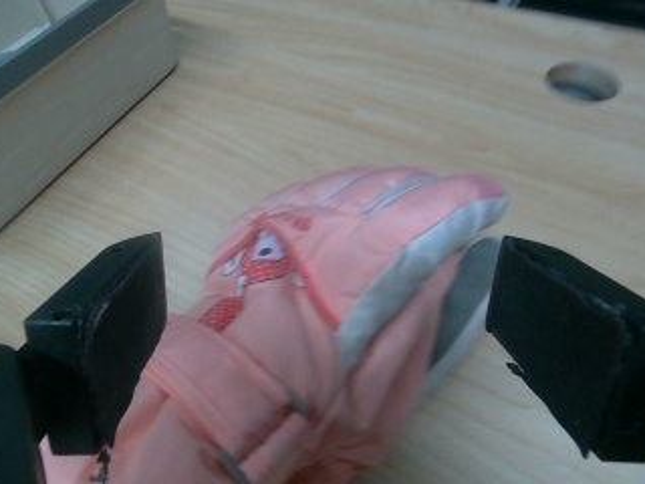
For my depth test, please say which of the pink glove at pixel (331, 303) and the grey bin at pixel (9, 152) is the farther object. The grey bin.
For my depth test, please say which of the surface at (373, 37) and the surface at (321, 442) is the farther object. The surface at (373, 37).
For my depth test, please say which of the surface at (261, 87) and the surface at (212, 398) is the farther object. The surface at (261, 87).
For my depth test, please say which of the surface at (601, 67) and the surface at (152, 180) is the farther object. The surface at (601, 67).
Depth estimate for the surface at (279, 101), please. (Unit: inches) 13.4 inches.
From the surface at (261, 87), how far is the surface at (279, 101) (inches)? 1.0 inches.
